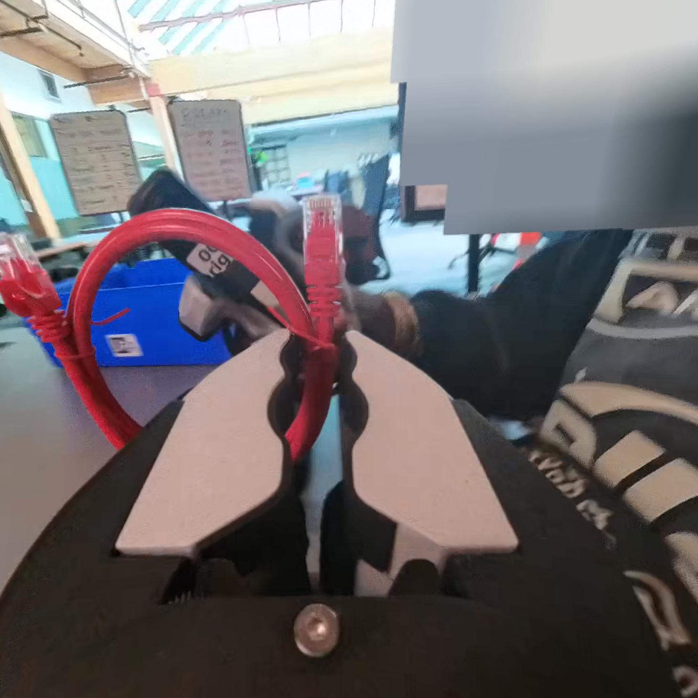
**How far is point x=618, y=463 beyond point x=512, y=630 as seen from the camera? (Unit: cm) A rough figure will do. Write numbers in words.**
fifteen centimetres

**Can you measure point x=373, y=485 to point x=512, y=630? (Unit: cm) A rough figure will do. Write numbers in words.**
three centimetres

**Which is further off, point x=692, y=254 or point x=556, y=538?**
point x=692, y=254

**What's the length of the vector from point x=618, y=463 to point x=692, y=254? (Unit: cm) A rough figure will do. Write numbers in words.**
eleven centimetres

**Which object, point x=373, y=485 or point x=517, y=381, has more distance to the camera?**
point x=517, y=381

**Estimate the camera's range to point x=378, y=510. (Unit: cm) A rough figure will do. Write numbers in words.**
seven centimetres

